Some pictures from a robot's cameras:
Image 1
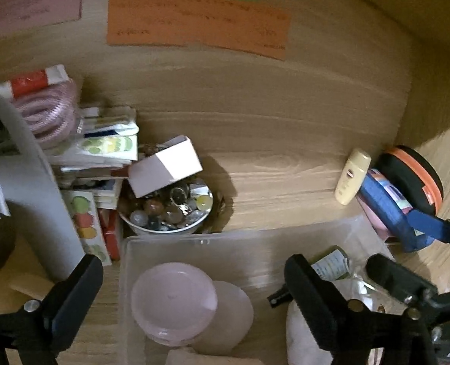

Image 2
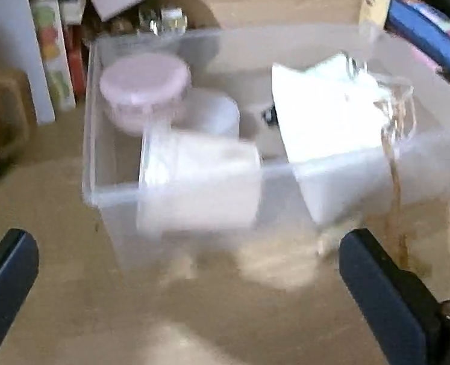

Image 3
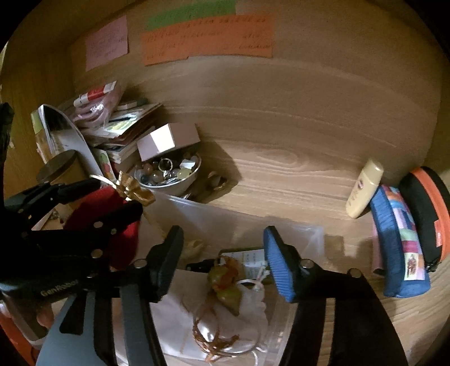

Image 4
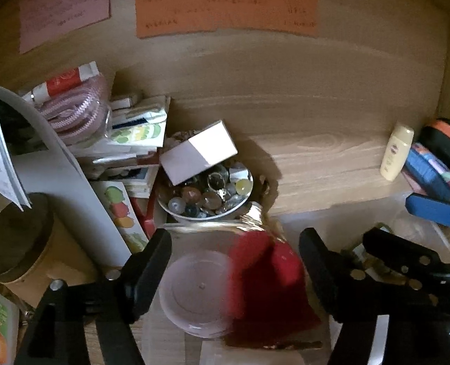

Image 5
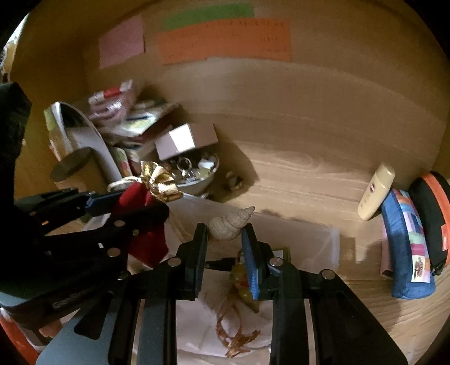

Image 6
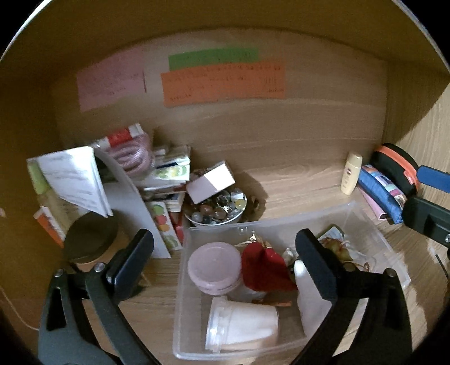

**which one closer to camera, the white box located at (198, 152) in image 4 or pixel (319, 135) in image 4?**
Weighing the white box located at (198, 152) in image 4 against pixel (319, 135) in image 4 for camera distance, the nearer is the white box located at (198, 152) in image 4.

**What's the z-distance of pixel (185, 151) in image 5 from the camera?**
The depth of pixel (185, 151) in image 5 is 23.1 centimetres.

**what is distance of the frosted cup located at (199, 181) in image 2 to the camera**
The estimated depth of the frosted cup located at (199, 181) in image 2 from the camera is 16.7 centimetres.

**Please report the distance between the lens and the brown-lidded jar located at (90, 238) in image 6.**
Looking through the camera, the brown-lidded jar located at (90, 238) in image 6 is about 14.8 centimetres away.

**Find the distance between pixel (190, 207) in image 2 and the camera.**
Seen from the camera, pixel (190, 207) in image 2 lies at a depth of 18.3 centimetres.

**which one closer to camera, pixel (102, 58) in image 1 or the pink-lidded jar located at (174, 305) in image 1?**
Depth-wise, of pixel (102, 58) in image 1 and the pink-lidded jar located at (174, 305) in image 1, the nearer is the pink-lidded jar located at (174, 305) in image 1.

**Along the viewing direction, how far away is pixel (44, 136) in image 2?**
The depth of pixel (44, 136) in image 2 is 28.6 centimetres.

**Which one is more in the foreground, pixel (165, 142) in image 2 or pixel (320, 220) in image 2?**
Looking at pixel (165, 142) in image 2 and pixel (320, 220) in image 2, the camera sits closer to pixel (165, 142) in image 2.

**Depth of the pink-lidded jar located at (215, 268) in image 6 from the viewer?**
The camera's distance to the pink-lidded jar located at (215, 268) in image 6 comes out to 16.3 centimetres.

